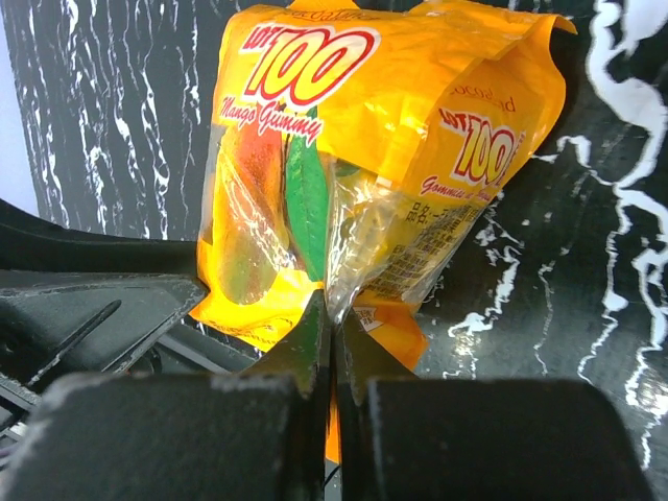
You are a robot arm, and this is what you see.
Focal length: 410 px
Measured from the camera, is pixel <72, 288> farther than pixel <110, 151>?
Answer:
Nope.
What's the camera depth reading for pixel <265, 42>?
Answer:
Approximately 14.2 centimeters.
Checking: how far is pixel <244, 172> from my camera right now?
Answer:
14.5 centimeters from the camera.
